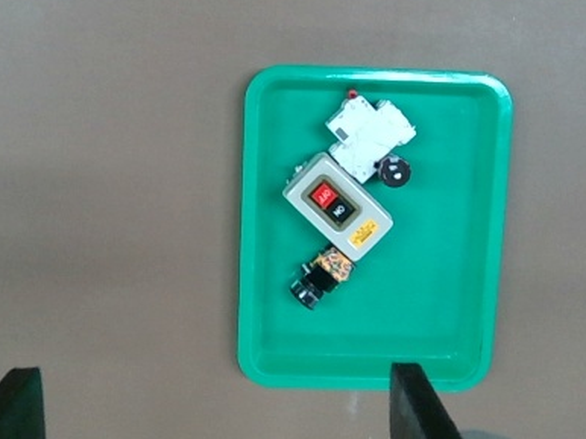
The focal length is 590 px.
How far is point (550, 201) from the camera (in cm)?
61.4
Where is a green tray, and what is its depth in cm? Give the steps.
Position in the image: (419, 300)
Opposite edges: (368, 388), (379, 71)
Size in the image = √((379 − 368)² + (388 − 71)²) = 317 px
Physical size ≈ 32.7 cm
Distance from the camera = focal length × physical size / size in the image = 590 × 32.7 / 317 = 60.9 cm
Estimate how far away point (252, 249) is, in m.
0.588
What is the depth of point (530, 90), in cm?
60.0
